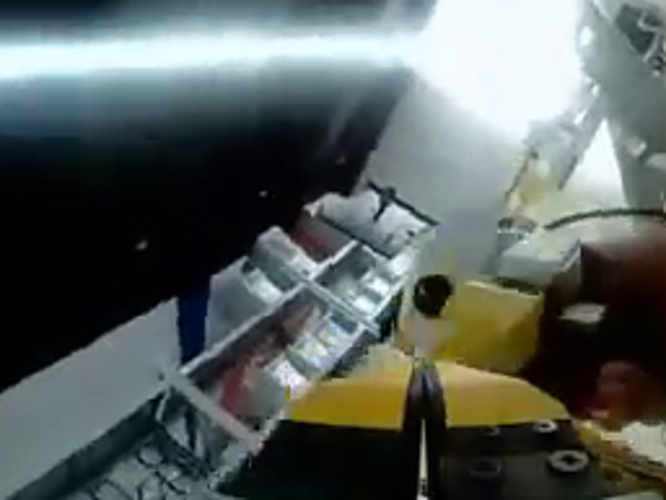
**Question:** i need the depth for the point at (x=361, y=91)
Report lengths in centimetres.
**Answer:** around 515 centimetres

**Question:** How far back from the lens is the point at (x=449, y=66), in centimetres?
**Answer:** around 506 centimetres

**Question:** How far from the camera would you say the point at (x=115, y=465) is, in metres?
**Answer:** around 2.93 metres

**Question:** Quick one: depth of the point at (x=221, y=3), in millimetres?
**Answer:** around 2719 millimetres

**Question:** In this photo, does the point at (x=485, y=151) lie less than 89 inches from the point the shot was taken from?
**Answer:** no

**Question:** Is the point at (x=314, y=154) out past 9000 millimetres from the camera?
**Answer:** no

